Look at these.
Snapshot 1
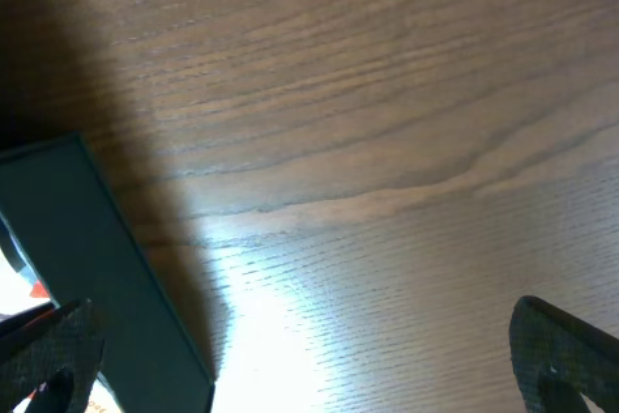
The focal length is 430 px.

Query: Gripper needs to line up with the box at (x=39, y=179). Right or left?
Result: left
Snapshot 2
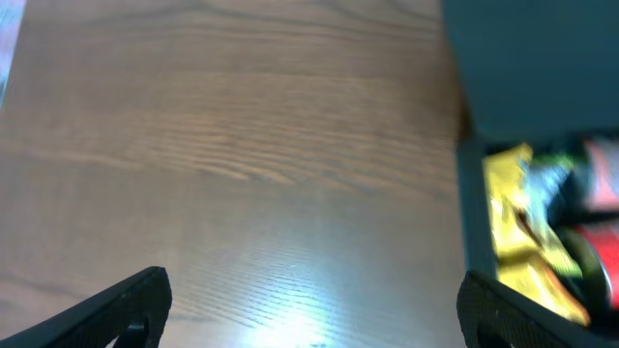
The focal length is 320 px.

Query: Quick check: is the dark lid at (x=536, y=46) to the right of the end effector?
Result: Yes
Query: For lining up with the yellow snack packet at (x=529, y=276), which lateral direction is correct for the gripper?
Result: right
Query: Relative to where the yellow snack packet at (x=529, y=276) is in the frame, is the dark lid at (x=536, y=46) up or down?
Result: up
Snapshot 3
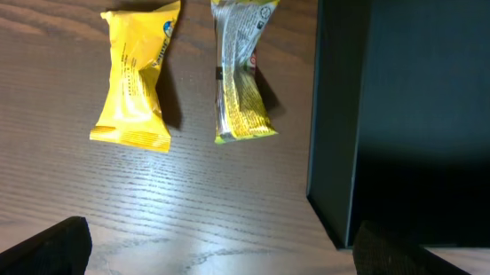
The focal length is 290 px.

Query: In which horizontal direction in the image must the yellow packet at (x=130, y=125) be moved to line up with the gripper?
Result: right
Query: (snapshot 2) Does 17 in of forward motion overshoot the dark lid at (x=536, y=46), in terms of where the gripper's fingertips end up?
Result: Yes
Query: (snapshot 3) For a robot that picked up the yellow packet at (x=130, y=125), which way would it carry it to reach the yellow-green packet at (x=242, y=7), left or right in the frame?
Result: right
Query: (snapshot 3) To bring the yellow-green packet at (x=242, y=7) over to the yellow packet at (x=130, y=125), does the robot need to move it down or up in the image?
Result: down
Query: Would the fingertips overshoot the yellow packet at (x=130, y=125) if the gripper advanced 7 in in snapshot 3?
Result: Yes
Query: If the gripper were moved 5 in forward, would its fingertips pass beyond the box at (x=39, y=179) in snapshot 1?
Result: Yes
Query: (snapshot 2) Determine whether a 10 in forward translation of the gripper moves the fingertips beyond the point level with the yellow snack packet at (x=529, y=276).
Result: Yes
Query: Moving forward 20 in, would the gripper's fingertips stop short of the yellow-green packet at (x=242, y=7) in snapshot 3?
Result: No
